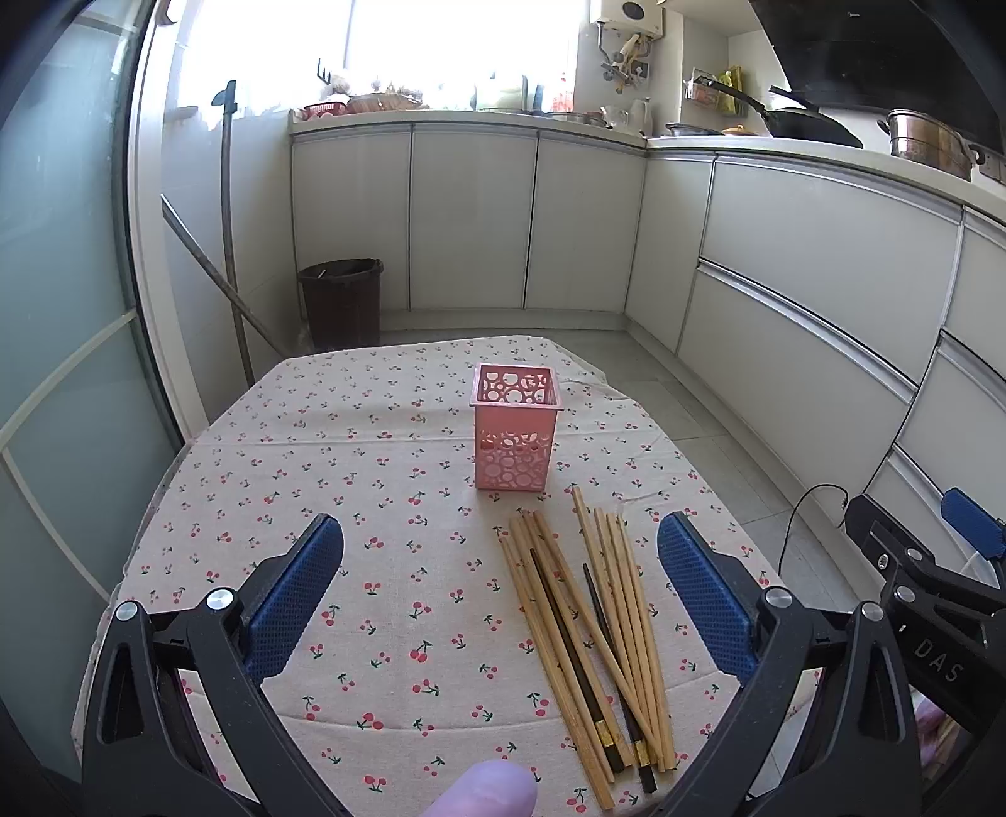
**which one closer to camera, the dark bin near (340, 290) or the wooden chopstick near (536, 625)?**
The wooden chopstick, I think.

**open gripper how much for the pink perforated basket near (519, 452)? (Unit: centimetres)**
Somewhere near 6.7 cm.

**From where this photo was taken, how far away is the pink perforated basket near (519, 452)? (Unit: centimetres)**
Approximately 34.8 cm.

